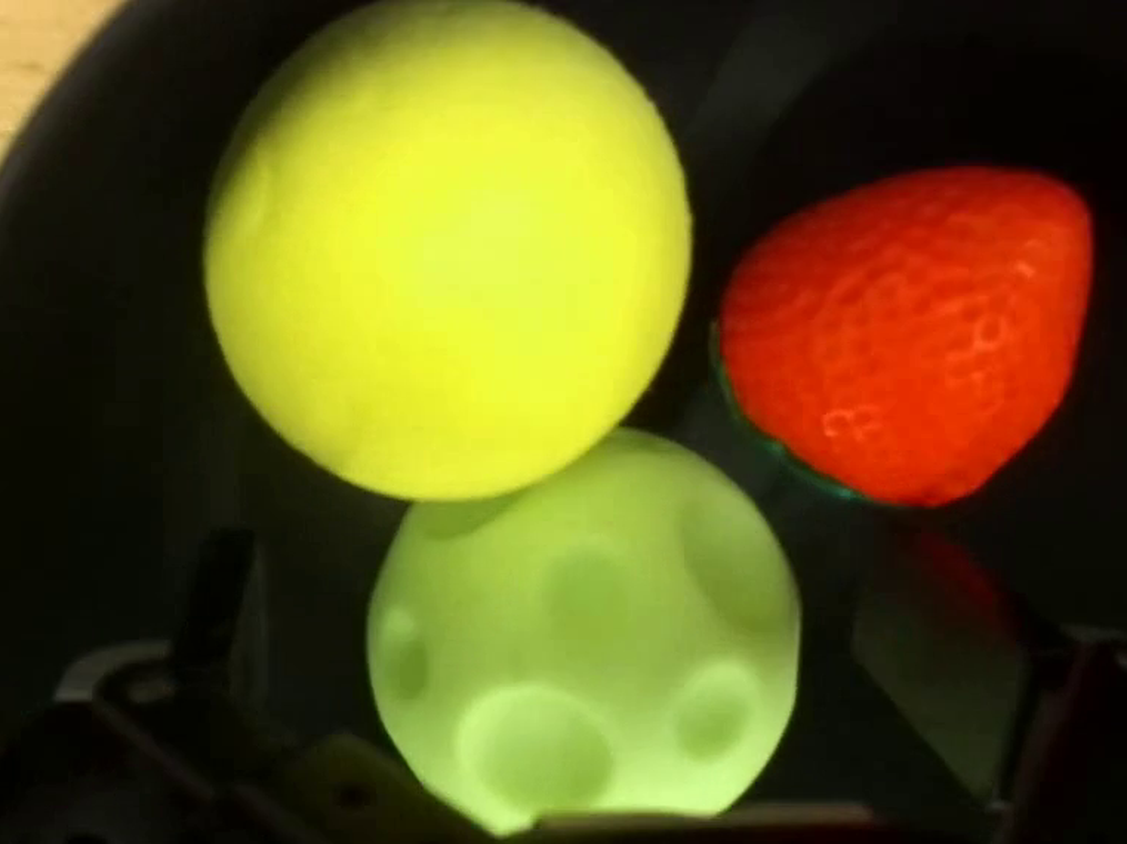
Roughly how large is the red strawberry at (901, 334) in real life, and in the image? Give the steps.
Physical size ≈ 4.3 cm
Endpoints: (886, 502), (917, 171)
Apparent size = √((917 − 886)² + (502 − 171)²) = 332 px
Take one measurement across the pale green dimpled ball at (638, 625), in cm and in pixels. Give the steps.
Physical size ≈ 6.2 cm
Endpoints: (367, 649), (800, 611)
Apparent size = √((800 − 367)² + (649 − 611)²) = 435 px
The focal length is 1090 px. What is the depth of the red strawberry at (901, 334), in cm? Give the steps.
Depth = focal length × physical size / apparent size = 1090 × 4.3 / 332 = 14.1 cm
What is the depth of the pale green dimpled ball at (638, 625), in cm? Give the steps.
Depth = focal length × physical size / apparent size = 1090 × 6.2 / 435 = 15.5 cm
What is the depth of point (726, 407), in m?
0.181
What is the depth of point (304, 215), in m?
0.118
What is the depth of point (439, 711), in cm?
14.7
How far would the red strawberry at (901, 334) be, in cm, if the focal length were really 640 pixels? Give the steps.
Depth = focal length × physical size / apparent size = 640 × 4.3 / 332 = 8.3 cm
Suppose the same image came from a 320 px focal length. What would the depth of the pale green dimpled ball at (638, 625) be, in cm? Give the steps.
Depth = focal length × physical size / apparent size = 320 × 6.2 / 435 = 4.6 cm
